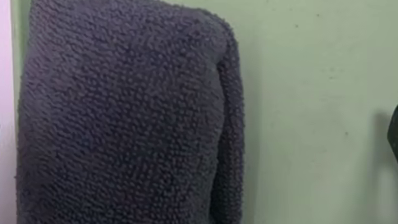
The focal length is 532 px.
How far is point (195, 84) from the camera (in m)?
0.107
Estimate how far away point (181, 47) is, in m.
0.105
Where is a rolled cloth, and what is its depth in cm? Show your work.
Pixel: (127, 198)
Edges: (17, 196), (241, 201)
Apparent span = √((241 - 17)² + (201 - 196)²) = 224 px
True span ≈ 5.2 cm
Depth = focal length × true span / apparent span = 532 × 5.2 / 224 = 12.3 cm
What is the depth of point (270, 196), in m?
0.148
